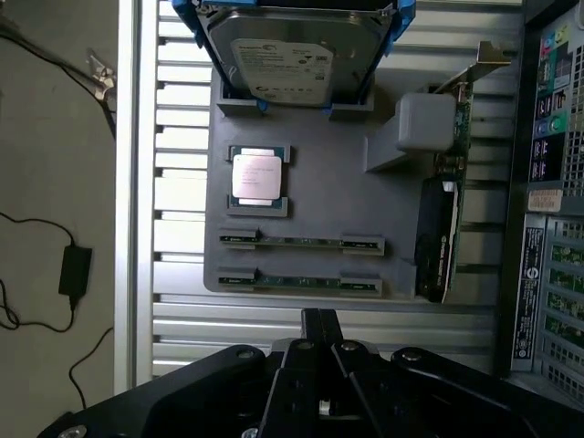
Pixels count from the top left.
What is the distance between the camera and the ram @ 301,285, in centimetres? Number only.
31.4
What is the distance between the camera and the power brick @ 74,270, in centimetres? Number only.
123.8
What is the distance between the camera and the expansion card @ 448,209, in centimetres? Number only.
25.1
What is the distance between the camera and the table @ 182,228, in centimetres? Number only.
34.0
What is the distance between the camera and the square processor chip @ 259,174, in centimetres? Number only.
31.3
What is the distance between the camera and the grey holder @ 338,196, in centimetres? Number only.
32.6
